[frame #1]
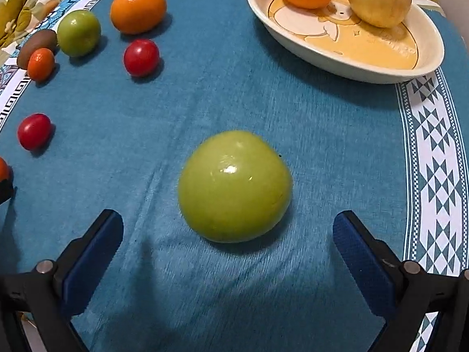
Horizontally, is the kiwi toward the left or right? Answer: Left.
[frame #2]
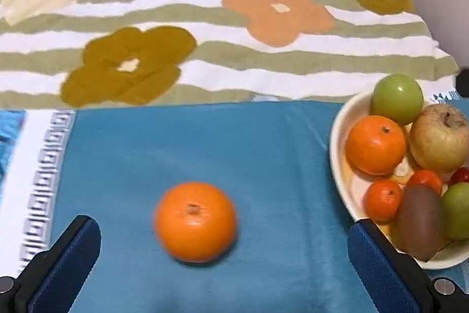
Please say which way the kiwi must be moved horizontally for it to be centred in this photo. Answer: Left.
